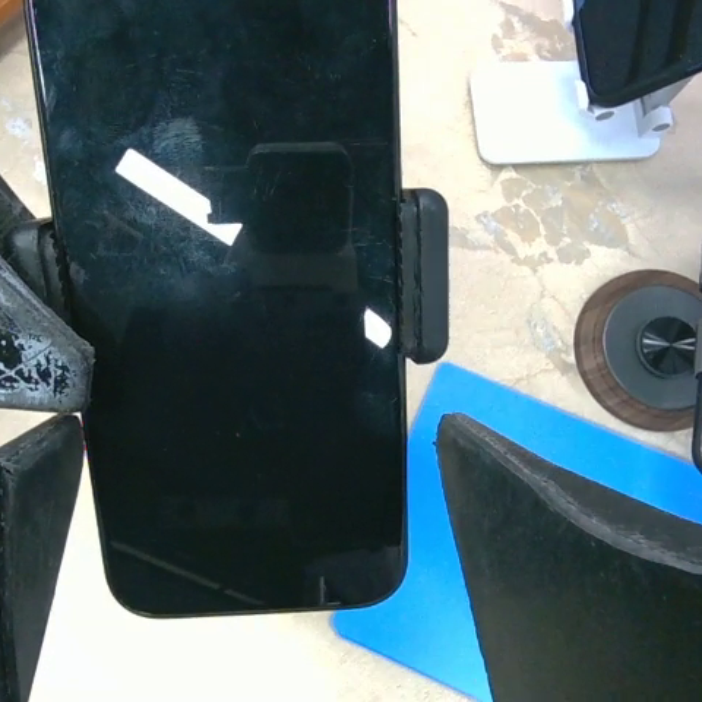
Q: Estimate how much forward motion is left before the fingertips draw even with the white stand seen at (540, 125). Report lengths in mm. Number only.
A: 268
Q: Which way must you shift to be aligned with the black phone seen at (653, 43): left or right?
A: right
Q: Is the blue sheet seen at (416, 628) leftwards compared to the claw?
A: no
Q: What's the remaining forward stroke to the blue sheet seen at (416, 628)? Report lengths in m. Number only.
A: 0.017
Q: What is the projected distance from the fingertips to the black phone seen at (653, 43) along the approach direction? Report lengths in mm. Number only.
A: 225
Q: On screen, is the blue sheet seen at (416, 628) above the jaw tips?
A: no
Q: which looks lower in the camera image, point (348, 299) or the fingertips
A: the fingertips
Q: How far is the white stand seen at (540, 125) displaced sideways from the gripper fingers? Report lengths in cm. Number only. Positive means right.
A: 16.7
